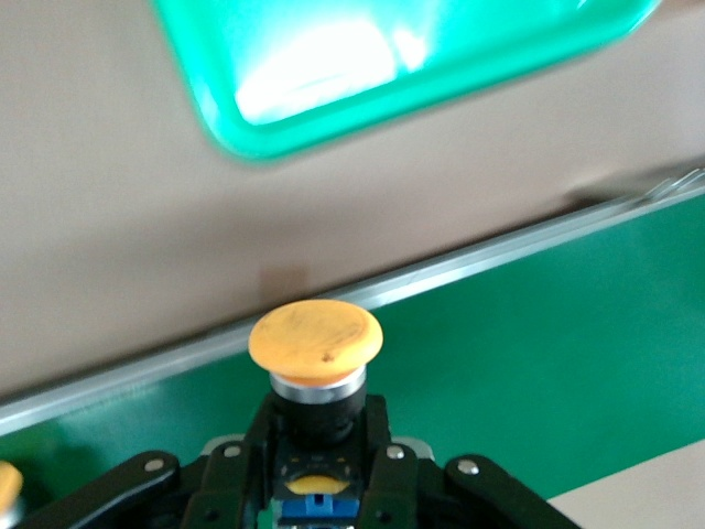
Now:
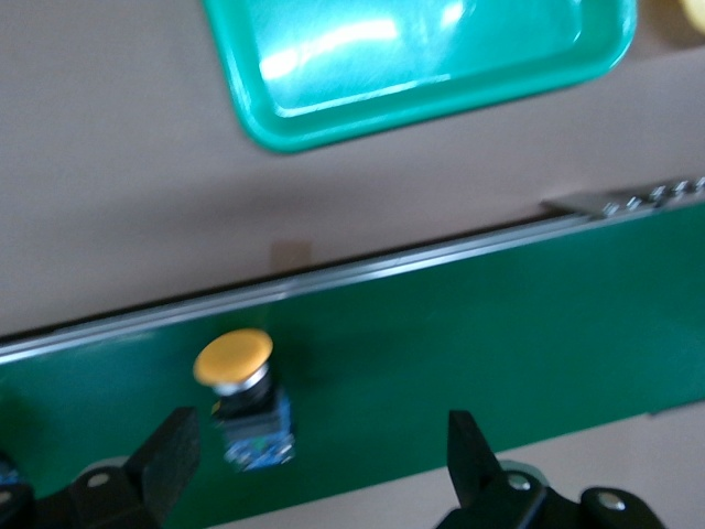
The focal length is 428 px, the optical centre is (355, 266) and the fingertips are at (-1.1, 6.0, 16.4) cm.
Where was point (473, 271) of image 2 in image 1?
[495, 284]
